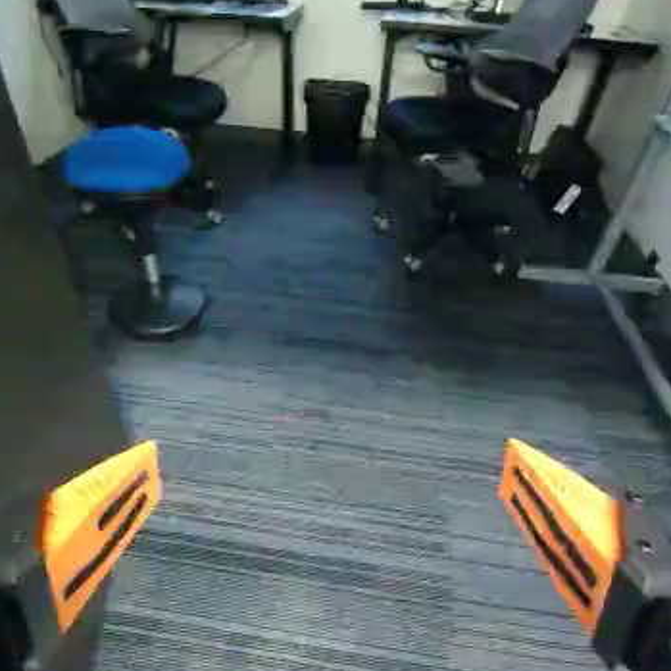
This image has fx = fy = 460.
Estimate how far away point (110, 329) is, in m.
1.512
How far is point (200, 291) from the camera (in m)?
1.568
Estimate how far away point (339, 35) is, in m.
2.548
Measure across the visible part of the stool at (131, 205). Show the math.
Physical size ≈ 59.4 cm
Edge pixels: (122, 128), (147, 338)
Apparent size = sqrt((147 - 122)^2 + (338 - 128)^2) = 211 px
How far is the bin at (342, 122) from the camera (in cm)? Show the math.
Physical size ≈ 30.9 cm
Edge pixels: (308, 122), (362, 122)
Apparent size = 362 - 308 = 54 px
Distance from the camera = focal length * physical size / apparent size = 460 * 30.9 / 54 = 263.2 cm
